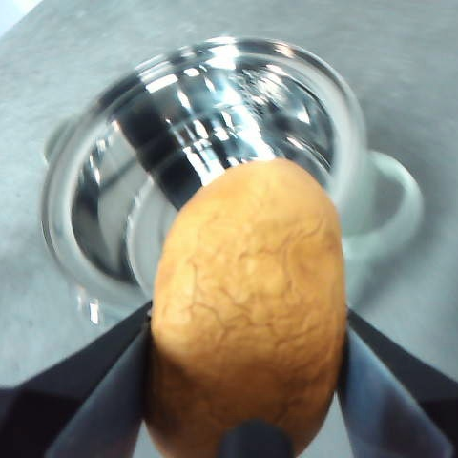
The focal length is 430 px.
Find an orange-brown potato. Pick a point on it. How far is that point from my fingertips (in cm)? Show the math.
Where the fingertips would meet: pixel (249, 310), depth ≈ 13.4 cm
Orange-brown potato: pixel (249, 319), depth ≈ 9.0 cm
Ahead = object depth − fingertip depth = 9.0 − 13.4 = -4.4 cm
Right of the fingertips ≈ 0.0 cm
Down from the fingertips ≈ -0.7 cm
Straight-line distance = √(ahead² + right² + down²) = √((-4.4)² + 0.0² + (-0.7)²) = 4.5 cm
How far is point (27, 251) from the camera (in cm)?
48.7
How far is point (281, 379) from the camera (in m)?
0.091
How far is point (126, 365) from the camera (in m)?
0.097
